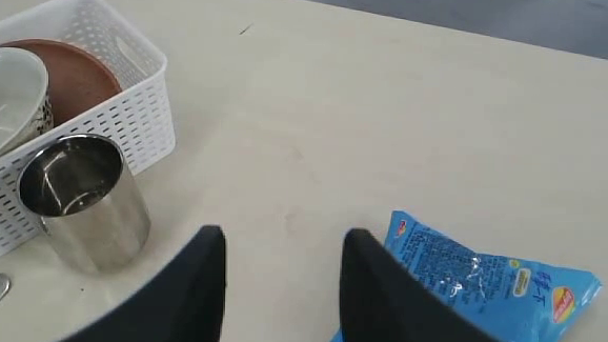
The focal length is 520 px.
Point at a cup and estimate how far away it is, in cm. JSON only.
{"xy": [76, 185], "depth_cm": 35.2}
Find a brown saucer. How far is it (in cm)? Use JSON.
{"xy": [83, 83], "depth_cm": 44.0}
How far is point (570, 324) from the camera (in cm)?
29.8
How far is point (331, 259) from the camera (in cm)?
36.1
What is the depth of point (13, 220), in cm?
36.2
